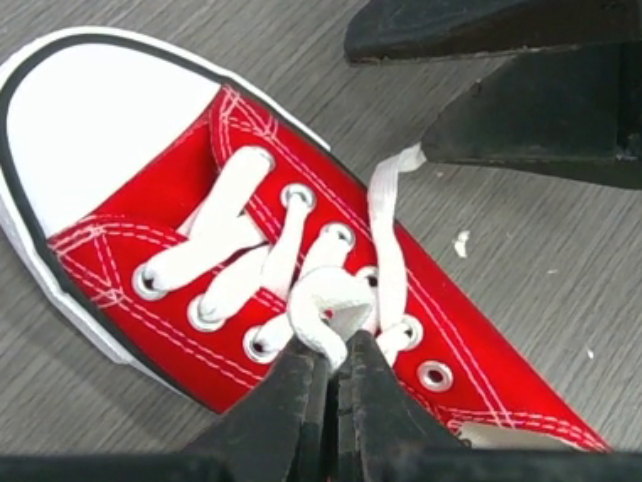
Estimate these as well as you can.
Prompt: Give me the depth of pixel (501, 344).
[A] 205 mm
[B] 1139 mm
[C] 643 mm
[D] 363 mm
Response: [A] 205 mm

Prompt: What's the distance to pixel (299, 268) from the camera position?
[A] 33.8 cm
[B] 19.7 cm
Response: [B] 19.7 cm

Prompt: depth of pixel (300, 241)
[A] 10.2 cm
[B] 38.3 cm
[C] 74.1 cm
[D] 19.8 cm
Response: [D] 19.8 cm

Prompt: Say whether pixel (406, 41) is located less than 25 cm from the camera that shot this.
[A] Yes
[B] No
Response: [A] Yes

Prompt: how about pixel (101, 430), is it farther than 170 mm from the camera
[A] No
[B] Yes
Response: [B] Yes

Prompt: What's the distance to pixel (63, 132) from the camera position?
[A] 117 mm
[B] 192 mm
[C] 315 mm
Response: [B] 192 mm

